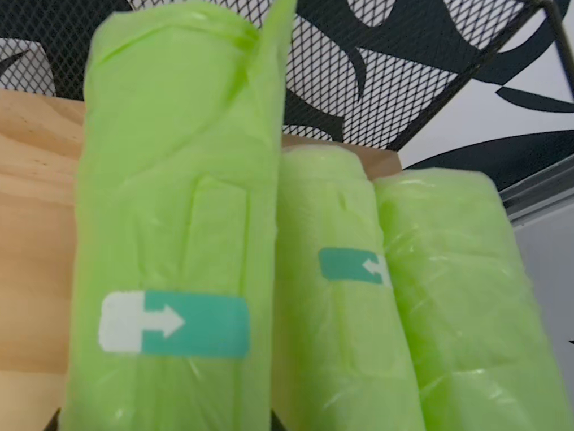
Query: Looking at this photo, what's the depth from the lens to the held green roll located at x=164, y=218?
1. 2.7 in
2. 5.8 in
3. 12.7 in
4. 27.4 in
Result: 1
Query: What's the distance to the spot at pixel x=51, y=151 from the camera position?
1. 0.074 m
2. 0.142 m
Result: 2
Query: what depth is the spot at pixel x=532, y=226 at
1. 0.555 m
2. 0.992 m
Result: 1
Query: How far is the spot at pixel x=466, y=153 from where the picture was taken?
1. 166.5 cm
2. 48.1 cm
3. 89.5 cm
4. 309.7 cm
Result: 2
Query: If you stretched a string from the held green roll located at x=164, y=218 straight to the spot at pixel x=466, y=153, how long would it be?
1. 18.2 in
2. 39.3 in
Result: 1
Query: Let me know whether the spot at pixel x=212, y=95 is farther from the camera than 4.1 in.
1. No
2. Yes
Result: 1
